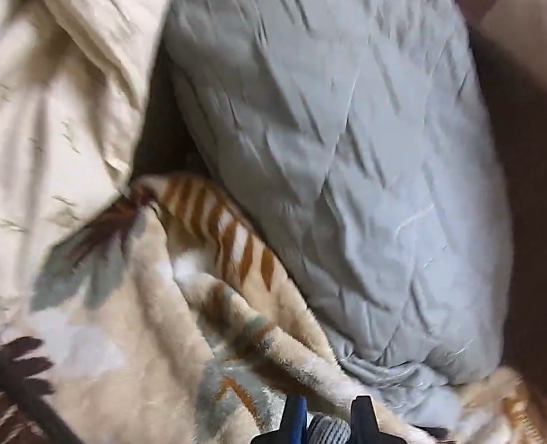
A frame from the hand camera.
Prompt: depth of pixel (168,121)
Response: 29.6 centimeters or so.

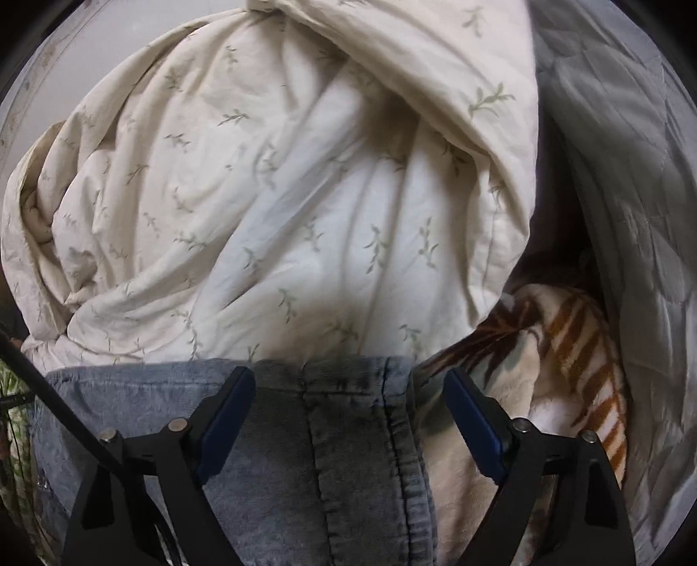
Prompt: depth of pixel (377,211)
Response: 13.0 centimeters or so.

